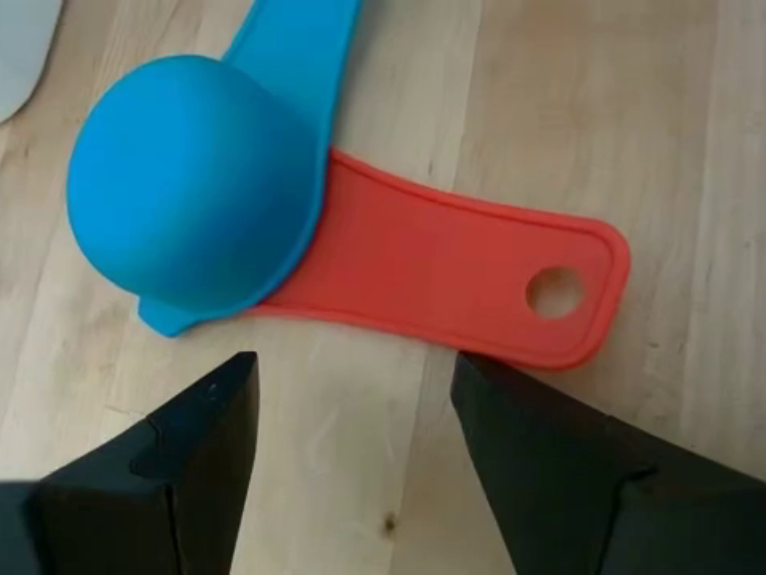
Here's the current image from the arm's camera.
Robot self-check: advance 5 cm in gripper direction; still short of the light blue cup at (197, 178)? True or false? False.
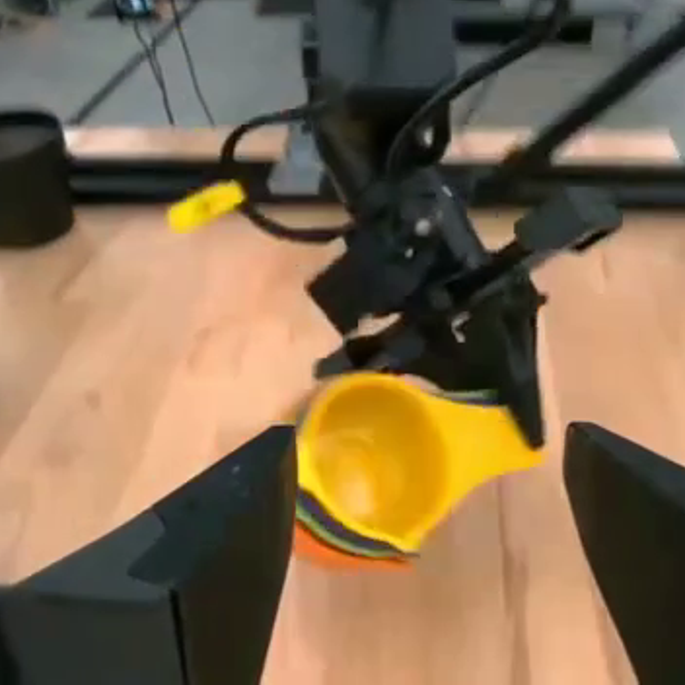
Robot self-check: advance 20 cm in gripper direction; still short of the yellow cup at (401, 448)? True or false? False.
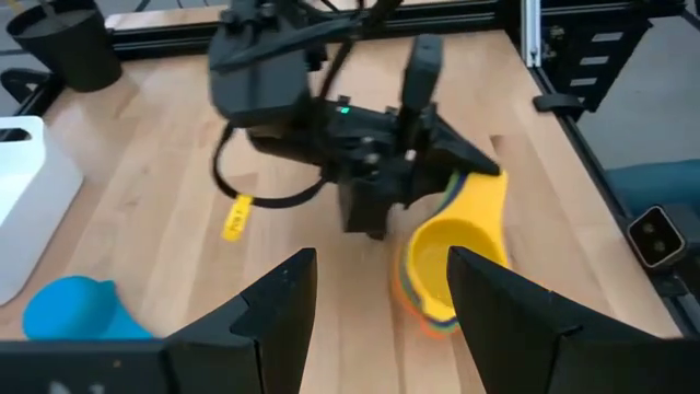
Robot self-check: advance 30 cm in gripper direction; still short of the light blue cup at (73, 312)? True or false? False.
